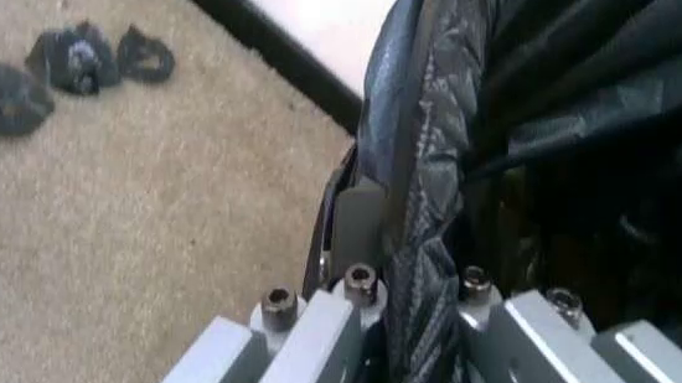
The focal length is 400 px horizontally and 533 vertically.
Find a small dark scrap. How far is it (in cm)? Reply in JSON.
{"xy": [145, 60], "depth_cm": 47.4}
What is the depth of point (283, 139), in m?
0.54
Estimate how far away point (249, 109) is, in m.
0.53
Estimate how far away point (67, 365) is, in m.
0.32
